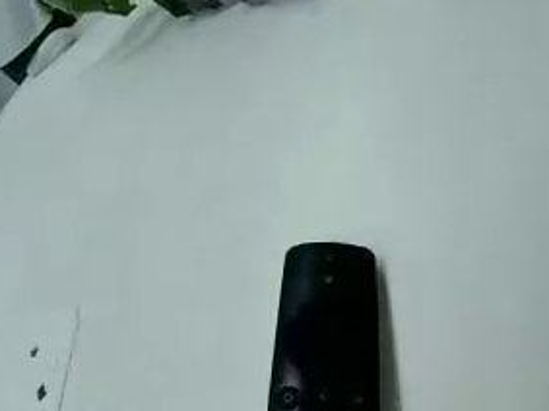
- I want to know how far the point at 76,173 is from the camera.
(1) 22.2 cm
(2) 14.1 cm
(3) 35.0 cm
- (3) 35.0 cm
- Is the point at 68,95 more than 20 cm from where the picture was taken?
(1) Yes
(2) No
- (1) Yes
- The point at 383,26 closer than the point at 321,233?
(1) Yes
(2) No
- (2) No
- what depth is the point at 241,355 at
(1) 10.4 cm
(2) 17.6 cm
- (2) 17.6 cm
